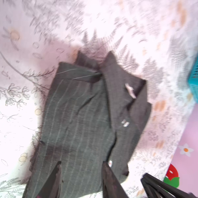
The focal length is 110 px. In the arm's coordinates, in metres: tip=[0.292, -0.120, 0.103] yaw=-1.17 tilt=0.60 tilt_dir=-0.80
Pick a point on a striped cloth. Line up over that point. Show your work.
Striped cloth: pixel (83, 120)
Going straight down, the gripper lands at: (52, 130)
Gap right in the picture: about 0.043 m
Gap up in the picture: about 0.009 m
Picture right, in the arm's axes = (cos(yaw), sin(yaw)) = (cos(-1.17), sin(-1.17)) = (0.390, -0.921)
Picture up, in the arm's axes = (-sin(yaw), cos(yaw)) = (0.921, 0.390)
Move = gap right * picture right + gap up * picture up = 0.043 * (0.390, -0.921) + 0.009 * (0.921, 0.390) = (0.025, -0.036) m
Target = tip + move = (0.292, -0.120) + (0.025, -0.036) = (0.317, -0.156) m
Distance to move = sqrt(0.025^2 + (-0.036)^2) = 0.044 m
Already lined up (within 0.02 m)? 0.044 >= 0.02, so no
